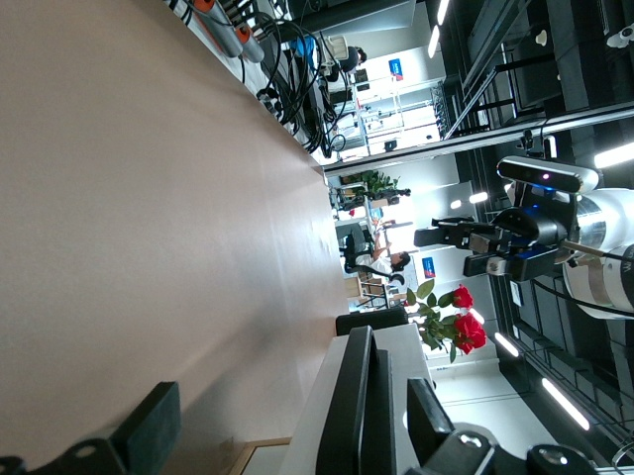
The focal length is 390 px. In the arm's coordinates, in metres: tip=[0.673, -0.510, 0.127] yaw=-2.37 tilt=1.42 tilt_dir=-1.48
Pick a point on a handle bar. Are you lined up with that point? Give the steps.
Handle bar: at (355, 405)
Going straight down, the gripper lands at: (34, 418)
Gap right in the image: about 0.032 m
Gap up in the image: about 0.003 m
Image right, in the arm's axes = (cos(yaw), sin(yaw)) = (cos(-2.37), sin(-2.37)) = (-0.717, -0.697)
Image up, in the arm's axes = (-sin(yaw), cos(yaw)) = (0.697, -0.717)
Move = gap right * image right + gap up * image up = 0.032 * (-0.717, -0.697) + 0.003 * (0.697, -0.717) = (-0.021, -0.024) m
Target = tip + move = (0.673, -0.510) + (-0.021, -0.024) = (0.652, -0.534) m
Length of the move = sqrt((-0.021)^2 + (-0.024)^2) = 0.032 m
Lined up (within 0.02 m)? 0.032 >= 0.02, so no
